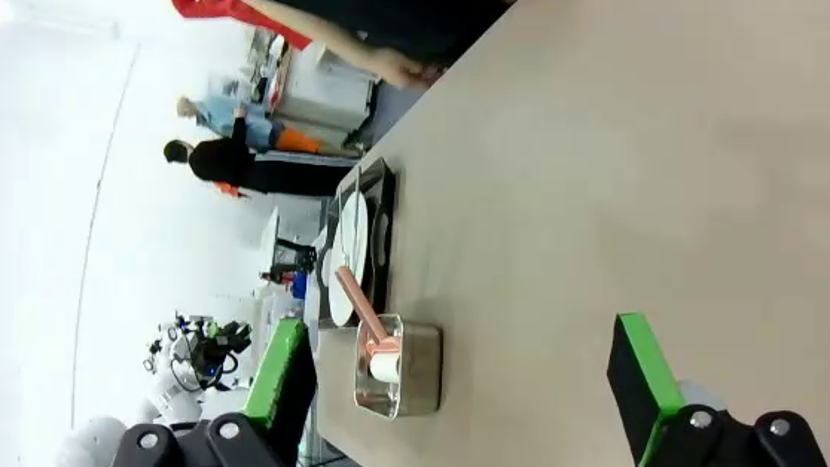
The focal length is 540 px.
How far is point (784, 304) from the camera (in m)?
0.256
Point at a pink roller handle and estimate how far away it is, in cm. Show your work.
Position in the image: (362, 307)
Endpoints: (339, 267), (382, 341)
Apparent span = √((382 − 339)² + (341 − 267)²) = 86 px
Physical span ≈ 11.0 cm
Distance = focal length × physical span ÷ apparent span = 540 × 11.0 ÷ 86 = 69.1 cm
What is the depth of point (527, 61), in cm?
56.1
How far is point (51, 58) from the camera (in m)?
3.661
